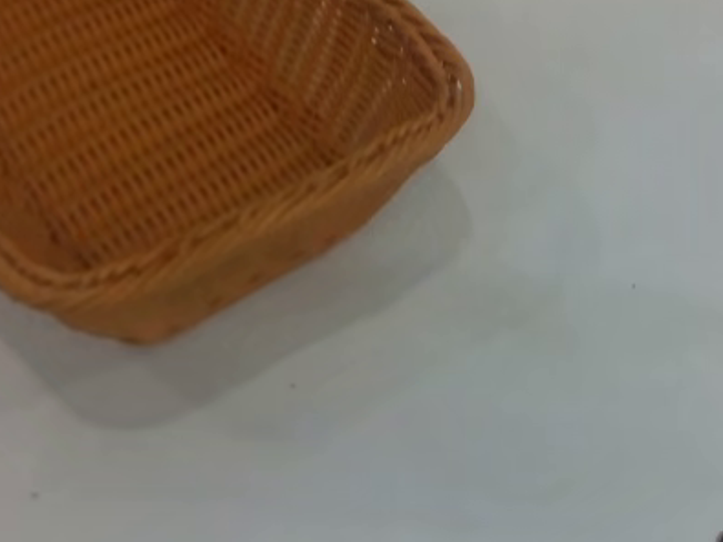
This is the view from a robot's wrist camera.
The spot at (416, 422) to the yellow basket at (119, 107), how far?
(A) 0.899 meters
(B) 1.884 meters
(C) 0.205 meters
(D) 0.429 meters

(C) 0.205 meters

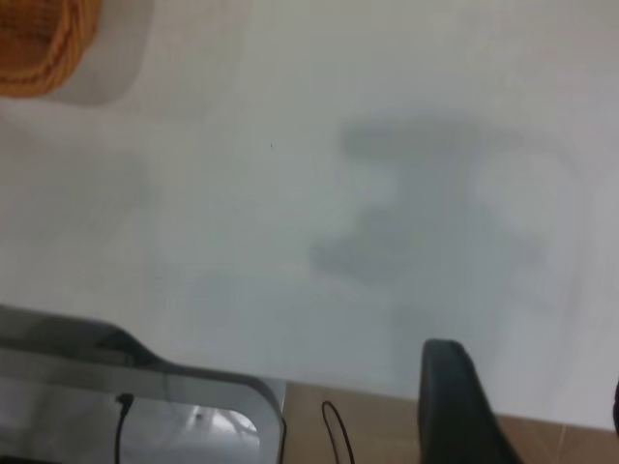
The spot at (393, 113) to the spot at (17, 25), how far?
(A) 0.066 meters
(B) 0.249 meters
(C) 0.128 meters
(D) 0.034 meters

(B) 0.249 meters

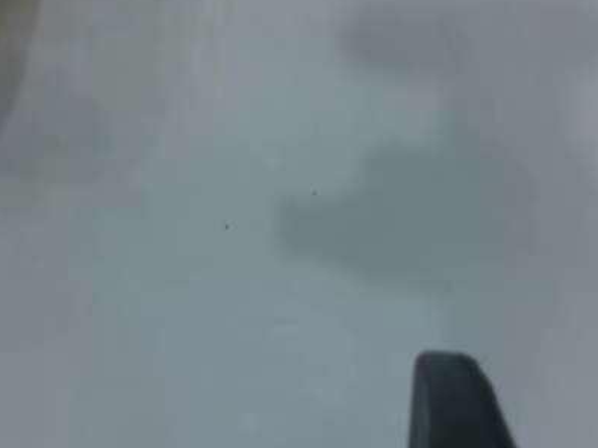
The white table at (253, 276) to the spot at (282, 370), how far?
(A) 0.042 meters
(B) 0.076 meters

(A) 0.042 meters

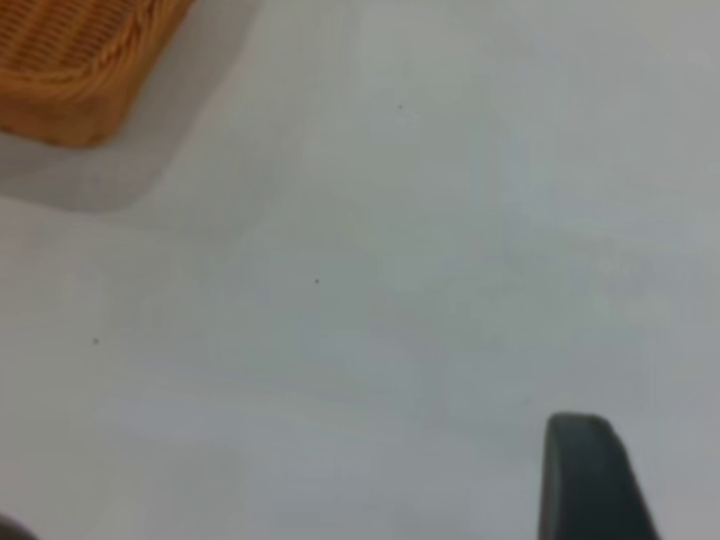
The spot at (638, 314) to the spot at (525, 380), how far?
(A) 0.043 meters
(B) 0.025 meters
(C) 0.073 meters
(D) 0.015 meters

(C) 0.073 meters

